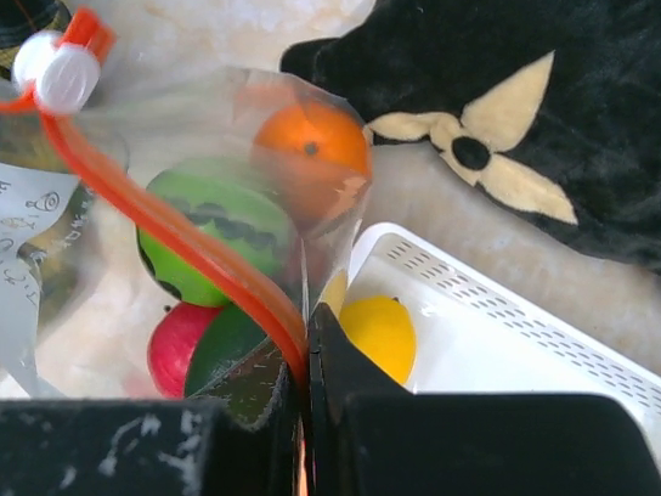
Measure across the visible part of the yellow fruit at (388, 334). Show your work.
True size ≈ 5.7 cm
Edges: (352, 302), (414, 357)
Size in pixels = √((414 - 352)² + (357 - 302)²) = 83 px
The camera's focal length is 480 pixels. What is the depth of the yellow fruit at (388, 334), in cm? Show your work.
Depth = focal length × true size / size in pixels = 480 × 5.7 / 83 = 33.0 cm
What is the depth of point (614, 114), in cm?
26.7
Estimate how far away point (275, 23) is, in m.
0.422
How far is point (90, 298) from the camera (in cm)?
38.0
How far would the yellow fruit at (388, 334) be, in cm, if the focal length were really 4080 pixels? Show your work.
Depth = focal length × true size / size in pixels = 4080 × 5.7 / 83 = 280.2 cm
